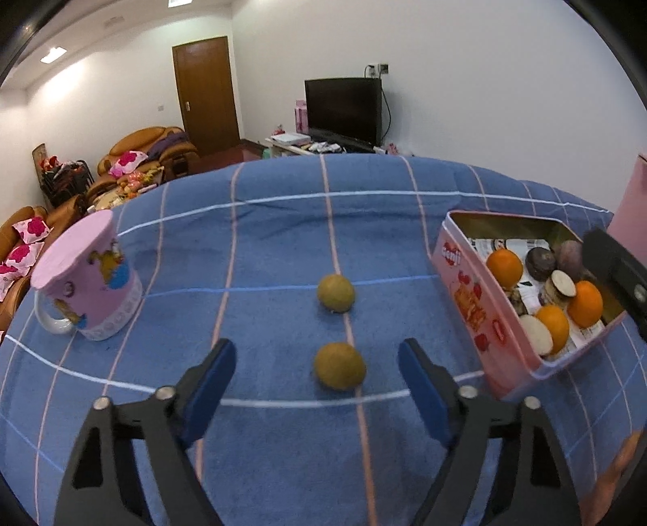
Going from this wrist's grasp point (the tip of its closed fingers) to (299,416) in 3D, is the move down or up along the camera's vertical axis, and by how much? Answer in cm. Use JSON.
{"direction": "down", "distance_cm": 4.2}

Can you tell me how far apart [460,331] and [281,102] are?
2.884m

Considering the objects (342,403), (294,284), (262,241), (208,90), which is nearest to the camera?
(342,403)

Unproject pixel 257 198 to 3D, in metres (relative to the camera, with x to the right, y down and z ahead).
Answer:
(-0.056, -0.075, 0.223)

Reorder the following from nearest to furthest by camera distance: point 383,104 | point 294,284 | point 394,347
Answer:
point 394,347 → point 294,284 → point 383,104

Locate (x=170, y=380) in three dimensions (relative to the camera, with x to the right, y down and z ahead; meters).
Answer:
(-0.096, 0.068, 0.131)

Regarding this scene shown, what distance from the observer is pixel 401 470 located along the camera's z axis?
93 mm

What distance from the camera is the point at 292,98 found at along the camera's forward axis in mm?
2026

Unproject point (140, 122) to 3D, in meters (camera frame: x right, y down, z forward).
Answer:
(-2.609, -2.284, 2.446)

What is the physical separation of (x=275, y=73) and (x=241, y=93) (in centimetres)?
130.6

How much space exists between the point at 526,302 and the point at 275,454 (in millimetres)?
229

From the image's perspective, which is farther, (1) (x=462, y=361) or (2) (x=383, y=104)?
(2) (x=383, y=104)

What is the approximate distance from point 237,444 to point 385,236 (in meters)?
0.200

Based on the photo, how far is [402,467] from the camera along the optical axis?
0.311ft

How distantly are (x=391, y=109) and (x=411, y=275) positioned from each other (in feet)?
4.910

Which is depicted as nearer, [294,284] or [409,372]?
[409,372]

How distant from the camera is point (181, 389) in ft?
0.226

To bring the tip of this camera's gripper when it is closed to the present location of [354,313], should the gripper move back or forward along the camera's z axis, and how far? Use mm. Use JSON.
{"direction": "forward", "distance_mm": 42}

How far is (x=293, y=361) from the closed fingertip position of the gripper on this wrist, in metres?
0.027

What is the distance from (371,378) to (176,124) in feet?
13.800

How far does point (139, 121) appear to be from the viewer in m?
2.417

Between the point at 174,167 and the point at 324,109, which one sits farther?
the point at 174,167

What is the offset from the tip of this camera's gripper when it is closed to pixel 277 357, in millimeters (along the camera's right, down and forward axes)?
(-24, 16, 17)

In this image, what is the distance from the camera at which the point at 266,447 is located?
0.350 ft

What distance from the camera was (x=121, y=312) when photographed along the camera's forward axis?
0.534ft

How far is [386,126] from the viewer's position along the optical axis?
1.314 meters

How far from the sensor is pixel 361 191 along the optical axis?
221mm
